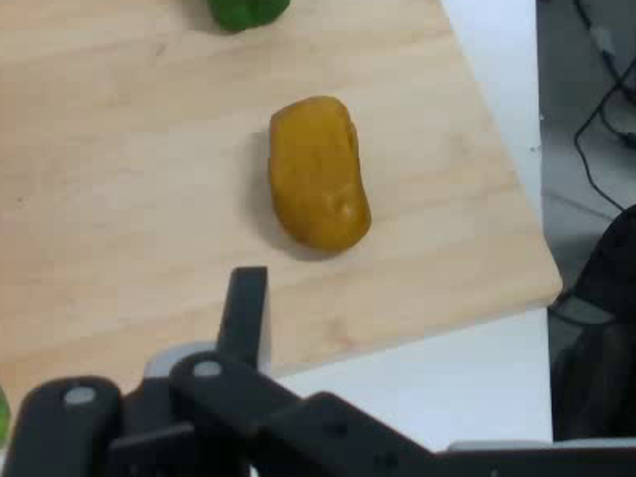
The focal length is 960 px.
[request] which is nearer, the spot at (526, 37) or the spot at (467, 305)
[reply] the spot at (467, 305)
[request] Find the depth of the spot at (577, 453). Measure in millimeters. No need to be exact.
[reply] about 120mm
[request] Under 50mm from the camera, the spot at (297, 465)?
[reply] nope
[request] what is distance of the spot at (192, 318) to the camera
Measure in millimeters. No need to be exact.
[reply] about 536mm
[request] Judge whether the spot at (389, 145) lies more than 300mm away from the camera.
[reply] yep
